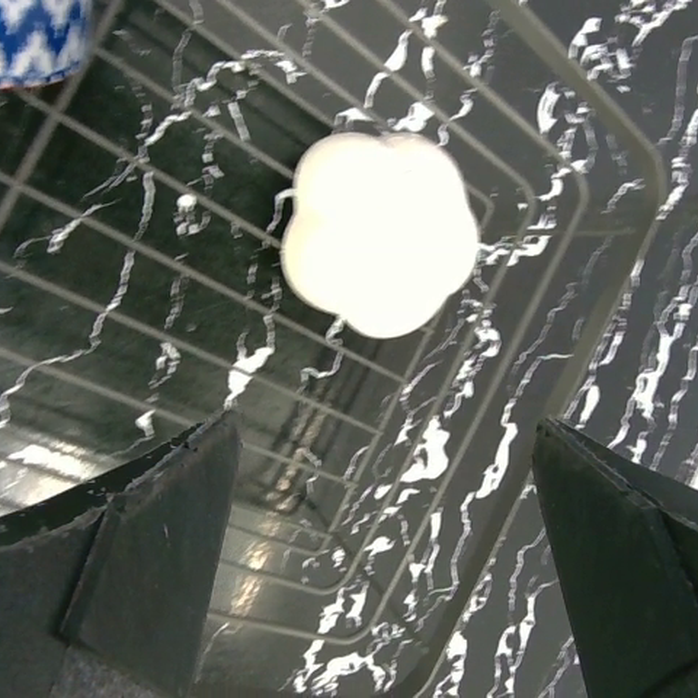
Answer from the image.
Relative to my fingertips, how far to the side is the dish rack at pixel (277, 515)? [metres]
0.06 meters to the left
Along the approach direction, how far must the gripper still advance to reach the dish rack? [metres]
~0.05 meters
